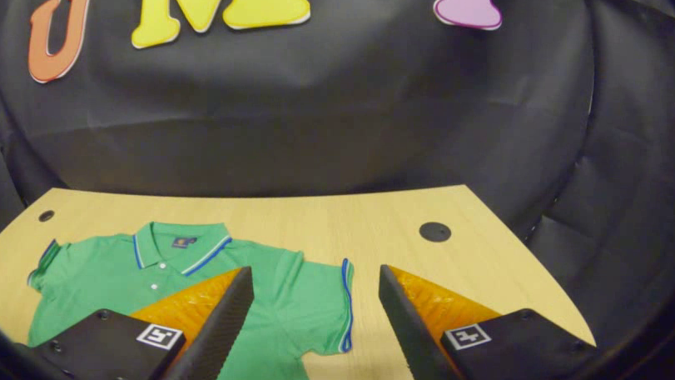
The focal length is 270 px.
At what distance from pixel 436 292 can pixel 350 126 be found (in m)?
0.39

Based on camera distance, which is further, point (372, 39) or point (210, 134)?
point (210, 134)

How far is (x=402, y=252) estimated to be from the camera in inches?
15.33

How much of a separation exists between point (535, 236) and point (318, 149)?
2.444ft

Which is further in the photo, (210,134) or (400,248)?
(210,134)

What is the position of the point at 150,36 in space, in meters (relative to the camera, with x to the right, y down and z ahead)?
(-0.345, -0.311, 0.321)

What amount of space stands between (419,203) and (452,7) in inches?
16.68

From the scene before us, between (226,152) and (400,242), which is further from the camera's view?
(226,152)

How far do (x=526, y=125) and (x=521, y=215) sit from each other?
30.5 cm

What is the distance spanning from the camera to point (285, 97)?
41.6 cm

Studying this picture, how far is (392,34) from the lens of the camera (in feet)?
1.19

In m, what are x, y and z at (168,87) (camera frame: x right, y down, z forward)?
(-0.306, -0.202, 0.379)

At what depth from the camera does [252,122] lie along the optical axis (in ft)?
1.43

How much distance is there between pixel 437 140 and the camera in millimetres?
492

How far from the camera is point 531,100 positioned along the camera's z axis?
1.439ft

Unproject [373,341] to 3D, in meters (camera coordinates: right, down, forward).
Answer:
(0.044, 0.195, 0.255)

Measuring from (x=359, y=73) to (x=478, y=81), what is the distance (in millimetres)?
235

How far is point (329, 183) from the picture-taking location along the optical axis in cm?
53.1

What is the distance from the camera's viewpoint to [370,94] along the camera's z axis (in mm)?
425

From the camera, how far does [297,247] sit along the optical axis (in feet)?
1.32

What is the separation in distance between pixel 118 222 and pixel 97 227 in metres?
0.05
